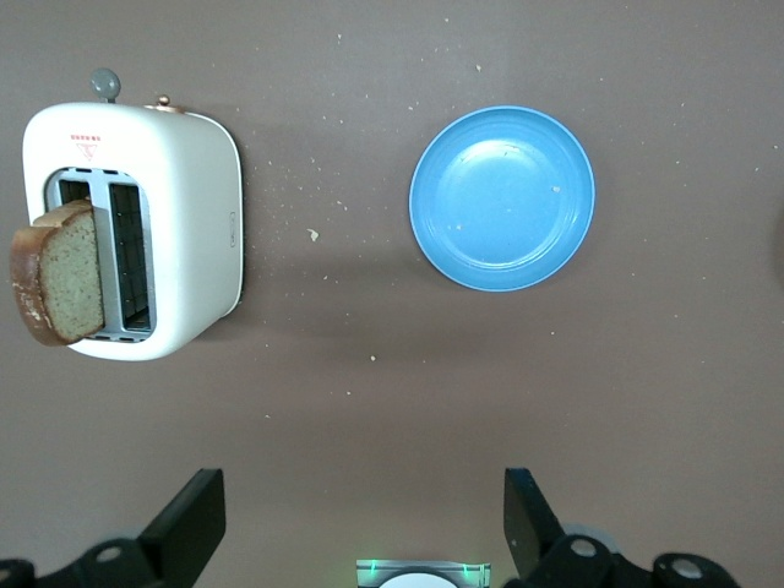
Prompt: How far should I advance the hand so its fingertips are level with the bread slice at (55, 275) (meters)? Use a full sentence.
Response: The approach depth from the fingertips to the bread slice at (55, 275) is about 0.196 m.

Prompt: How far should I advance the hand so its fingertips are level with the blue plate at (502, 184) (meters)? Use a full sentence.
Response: The approach depth from the fingertips to the blue plate at (502, 184) is about 0.373 m.

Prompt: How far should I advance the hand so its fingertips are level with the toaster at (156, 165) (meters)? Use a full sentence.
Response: The approach depth from the fingertips to the toaster at (156, 165) is about 0.230 m.

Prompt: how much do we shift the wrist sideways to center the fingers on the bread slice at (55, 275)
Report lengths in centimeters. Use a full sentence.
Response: Lining my fingers up with the bread slice at (55, 275) takes a sideways move of 24.6 cm to the left.

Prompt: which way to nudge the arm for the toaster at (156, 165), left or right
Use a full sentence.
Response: The lateral correction needed for the toaster at (156, 165) is to the left.

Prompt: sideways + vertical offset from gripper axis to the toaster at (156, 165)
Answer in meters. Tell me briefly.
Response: It's 0.184 m to the left and 0.150 m up.

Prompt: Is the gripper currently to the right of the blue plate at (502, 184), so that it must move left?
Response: No.

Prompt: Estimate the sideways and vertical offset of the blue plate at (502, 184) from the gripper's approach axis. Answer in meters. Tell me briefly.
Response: Go 0.127 m to the right and 0.157 m up.

